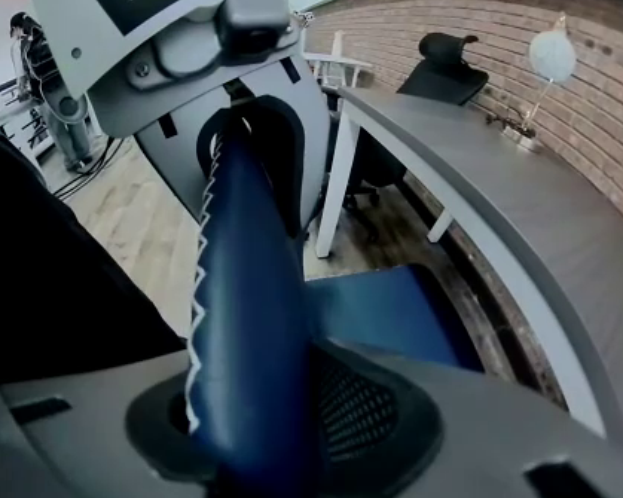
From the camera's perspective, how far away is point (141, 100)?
0.07m

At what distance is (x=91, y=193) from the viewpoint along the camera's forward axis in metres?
1.12

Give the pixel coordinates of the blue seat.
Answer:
(390, 312)

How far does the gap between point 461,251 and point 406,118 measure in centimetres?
97.1

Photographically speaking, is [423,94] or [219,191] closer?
[219,191]

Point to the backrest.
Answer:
[249,298]

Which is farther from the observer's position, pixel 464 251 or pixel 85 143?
pixel 85 143

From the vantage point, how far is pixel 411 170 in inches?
14.98

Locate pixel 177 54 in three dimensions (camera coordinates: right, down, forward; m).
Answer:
(-0.053, -0.079, 0.061)

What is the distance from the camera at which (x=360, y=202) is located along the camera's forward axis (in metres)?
1.39

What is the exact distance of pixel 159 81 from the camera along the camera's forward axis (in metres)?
0.07

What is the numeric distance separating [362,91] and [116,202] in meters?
1.53

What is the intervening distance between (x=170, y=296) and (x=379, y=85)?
2045 millimetres

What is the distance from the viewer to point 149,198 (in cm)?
118.6

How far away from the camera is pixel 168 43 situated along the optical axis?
0.06 meters

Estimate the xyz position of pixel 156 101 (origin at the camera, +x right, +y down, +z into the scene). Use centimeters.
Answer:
(-6.7, -6.4, 7.2)

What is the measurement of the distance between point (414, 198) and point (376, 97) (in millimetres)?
1044

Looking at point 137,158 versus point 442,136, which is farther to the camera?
point 137,158

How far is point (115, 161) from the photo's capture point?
140.9 cm
